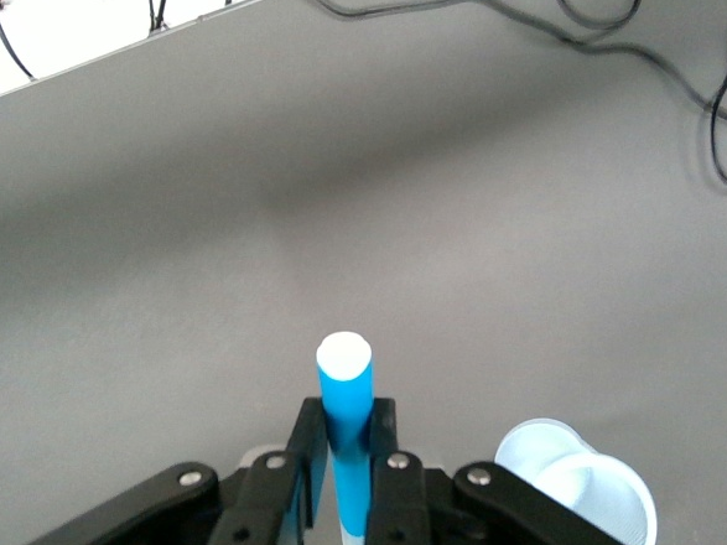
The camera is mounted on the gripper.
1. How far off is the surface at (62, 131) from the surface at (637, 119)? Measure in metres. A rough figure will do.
0.51
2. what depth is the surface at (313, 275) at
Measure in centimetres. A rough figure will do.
42
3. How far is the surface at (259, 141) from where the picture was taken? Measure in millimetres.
424
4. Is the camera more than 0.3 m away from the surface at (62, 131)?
Yep.
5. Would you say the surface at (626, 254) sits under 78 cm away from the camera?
Yep.
